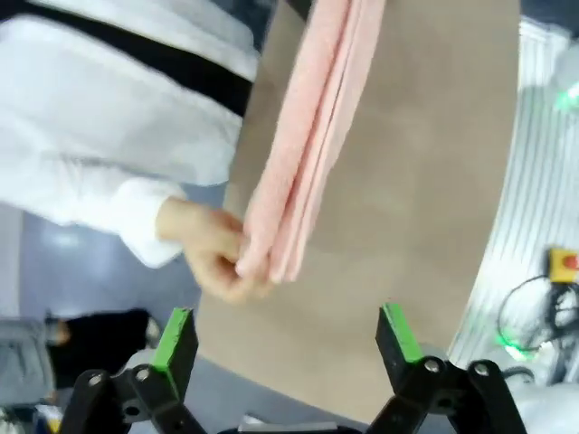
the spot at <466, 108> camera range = 0.591 meters.
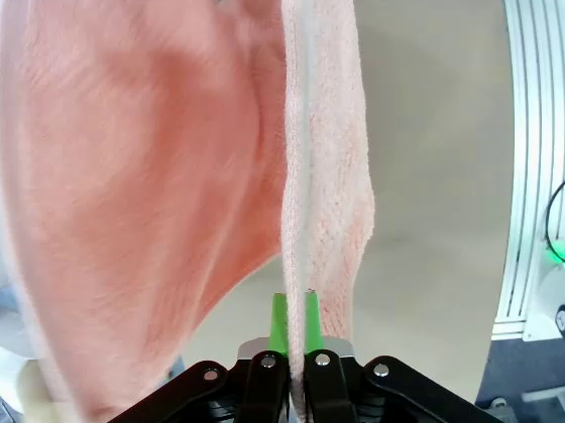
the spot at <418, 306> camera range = 0.556 meters.
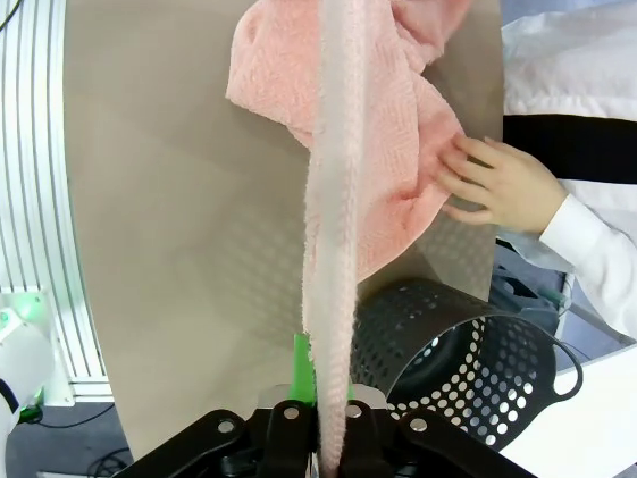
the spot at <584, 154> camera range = 0.424 meters.
